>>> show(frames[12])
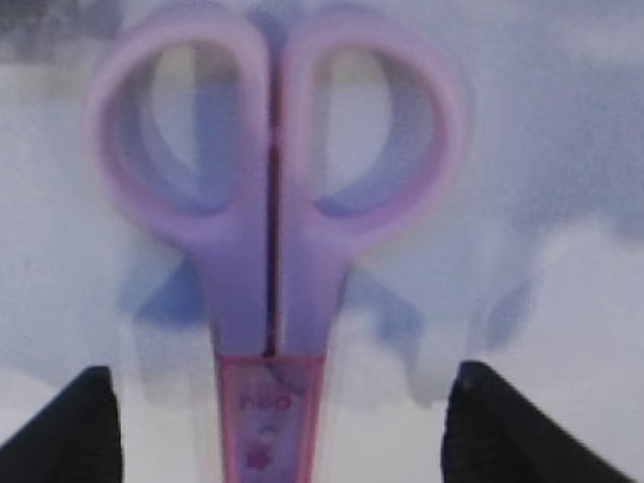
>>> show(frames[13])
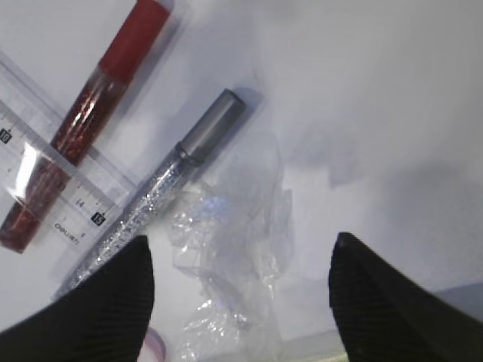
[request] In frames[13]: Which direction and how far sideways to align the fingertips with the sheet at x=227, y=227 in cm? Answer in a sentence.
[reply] The left-right offset of the sheet at x=227, y=227 with respect to the end effector is 0.5 cm left.
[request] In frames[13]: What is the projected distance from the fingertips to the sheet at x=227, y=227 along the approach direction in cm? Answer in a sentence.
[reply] Looking down the gripper's axis, the fingertips are behind the sheet at x=227, y=227 by 4.6 cm.
